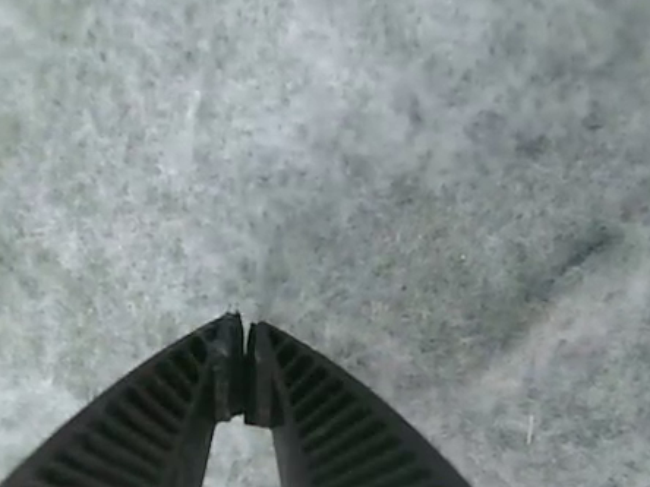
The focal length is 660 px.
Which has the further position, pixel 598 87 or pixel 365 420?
pixel 598 87

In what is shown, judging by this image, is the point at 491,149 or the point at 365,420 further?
the point at 491,149

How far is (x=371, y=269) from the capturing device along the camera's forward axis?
12.9cm

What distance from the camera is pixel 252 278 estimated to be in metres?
0.129

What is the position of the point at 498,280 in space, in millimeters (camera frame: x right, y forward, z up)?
(34, 131, -7)

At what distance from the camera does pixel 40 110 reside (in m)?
0.118

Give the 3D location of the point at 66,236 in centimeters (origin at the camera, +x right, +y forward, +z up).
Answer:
(-4.9, 12.4, 0.1)

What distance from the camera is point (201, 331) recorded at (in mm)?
122

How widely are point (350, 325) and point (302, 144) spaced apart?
3.7 centimetres

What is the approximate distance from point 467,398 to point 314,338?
3.4cm

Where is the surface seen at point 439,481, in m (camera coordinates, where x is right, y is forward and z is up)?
(0.015, 0.089, -0.032)

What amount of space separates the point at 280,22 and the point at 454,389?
80 millimetres

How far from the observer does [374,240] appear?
12.8 cm

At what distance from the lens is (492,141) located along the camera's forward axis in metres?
0.124

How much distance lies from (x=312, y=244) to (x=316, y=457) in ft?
0.147

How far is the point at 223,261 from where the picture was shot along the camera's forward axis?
0.127 metres

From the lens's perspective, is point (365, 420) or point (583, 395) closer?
point (365, 420)

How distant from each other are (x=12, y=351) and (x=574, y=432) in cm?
11.5

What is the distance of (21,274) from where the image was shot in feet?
0.411

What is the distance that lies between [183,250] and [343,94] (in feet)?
0.139

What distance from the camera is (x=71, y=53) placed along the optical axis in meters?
0.115
